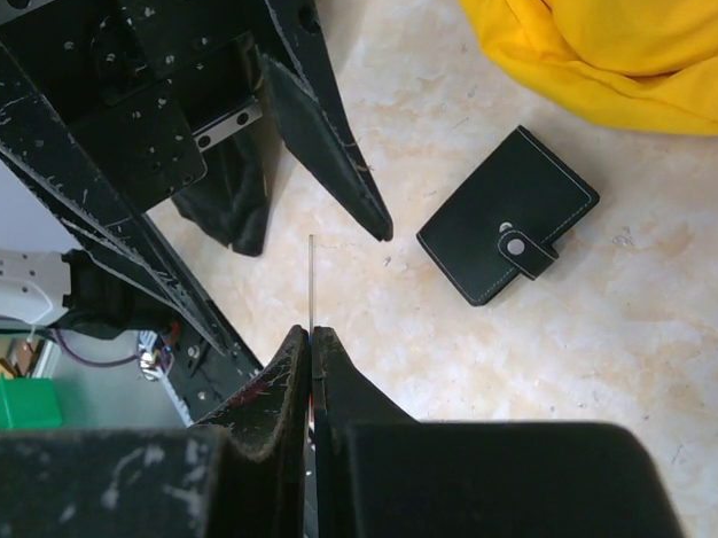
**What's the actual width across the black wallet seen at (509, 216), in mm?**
Looks like 104 millimetres.

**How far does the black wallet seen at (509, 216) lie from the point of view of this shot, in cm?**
About 32.4 centimetres from the camera.

